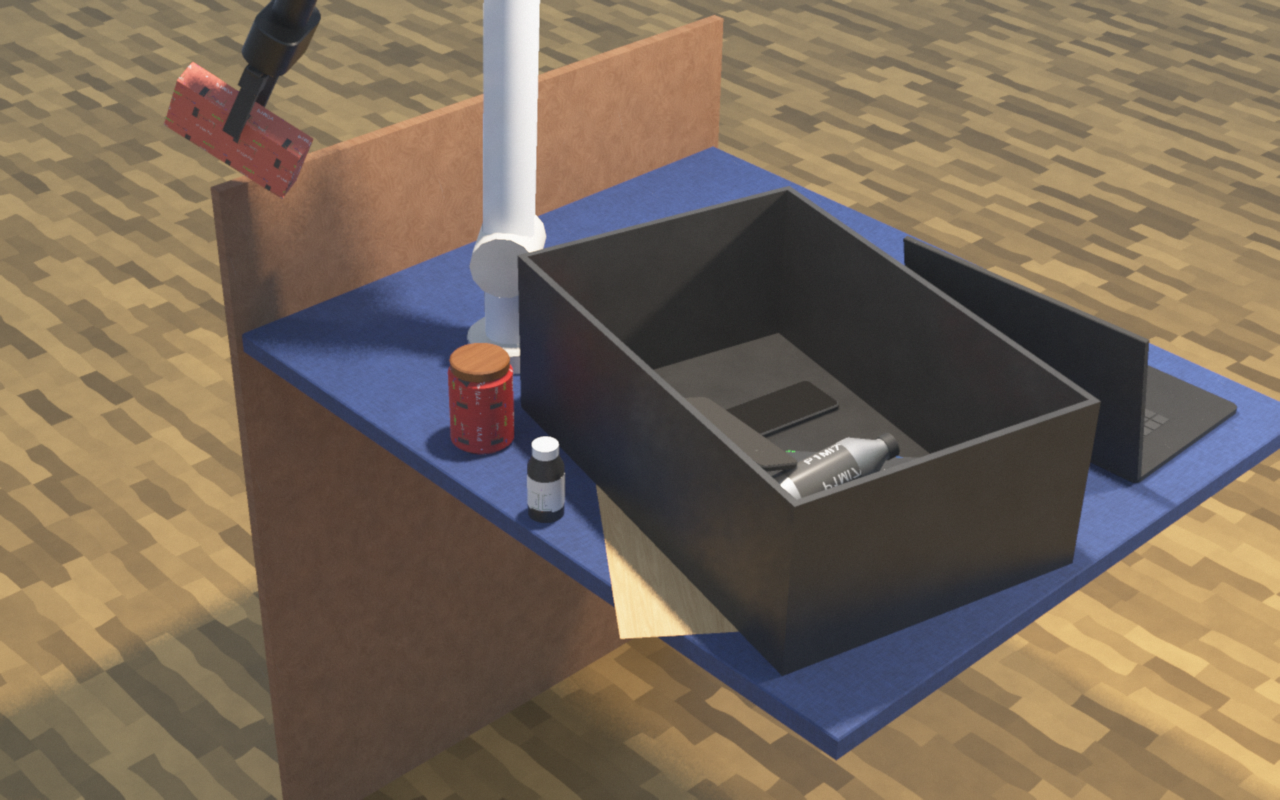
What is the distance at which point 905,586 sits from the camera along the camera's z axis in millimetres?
2031

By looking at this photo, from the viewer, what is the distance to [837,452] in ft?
7.13

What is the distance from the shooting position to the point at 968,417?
2.26 m

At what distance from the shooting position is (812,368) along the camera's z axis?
2.52 m

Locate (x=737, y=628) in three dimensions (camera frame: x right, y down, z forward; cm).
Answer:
(10.6, 24.8, 205.8)

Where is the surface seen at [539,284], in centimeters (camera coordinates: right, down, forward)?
(-12.1, -13.9, 227.8)

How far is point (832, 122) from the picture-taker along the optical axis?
548.8 cm

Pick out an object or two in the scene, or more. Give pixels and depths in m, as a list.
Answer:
- bottle [545,482]: 2.188 m
- jar [481,398]: 2.286 m

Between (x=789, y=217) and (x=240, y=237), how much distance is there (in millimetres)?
725

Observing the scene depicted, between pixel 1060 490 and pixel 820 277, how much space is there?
507mm

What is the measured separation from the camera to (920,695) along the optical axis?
2.00 meters

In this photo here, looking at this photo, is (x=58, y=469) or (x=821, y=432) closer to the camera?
(x=821, y=432)

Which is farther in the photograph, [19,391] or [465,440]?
[19,391]

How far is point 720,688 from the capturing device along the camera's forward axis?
3405 mm

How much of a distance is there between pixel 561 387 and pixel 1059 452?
607mm

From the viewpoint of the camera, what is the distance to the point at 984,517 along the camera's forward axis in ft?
6.71

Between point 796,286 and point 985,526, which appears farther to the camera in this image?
point 796,286

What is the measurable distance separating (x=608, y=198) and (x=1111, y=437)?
0.96m
